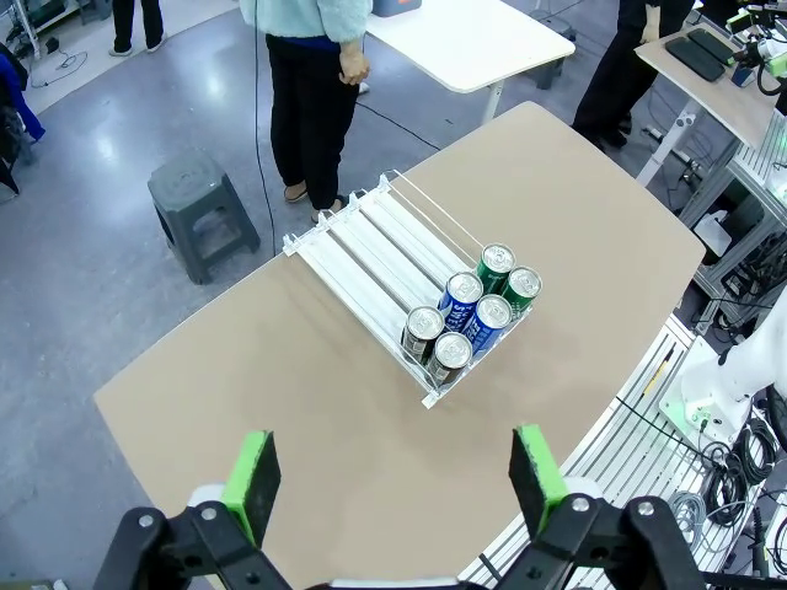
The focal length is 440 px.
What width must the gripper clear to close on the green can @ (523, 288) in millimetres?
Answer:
45 mm
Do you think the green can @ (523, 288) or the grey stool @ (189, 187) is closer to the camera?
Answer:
the green can
